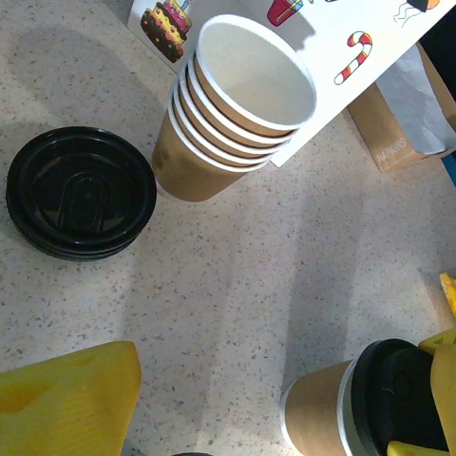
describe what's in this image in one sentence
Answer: A speckled light countertop with a stack of brown paper cups, black plastic lids, a white sheet with sweet-treat drawings, a cardboard box, and a lidded cup at the yellow gripper fingers.
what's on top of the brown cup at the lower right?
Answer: a black lid
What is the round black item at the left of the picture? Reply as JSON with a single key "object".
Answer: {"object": "stack of cup lids"}
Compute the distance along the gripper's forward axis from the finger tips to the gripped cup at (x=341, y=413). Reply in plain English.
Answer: 8.5 cm ahead.
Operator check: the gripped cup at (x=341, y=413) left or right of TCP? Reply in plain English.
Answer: The answer is right.
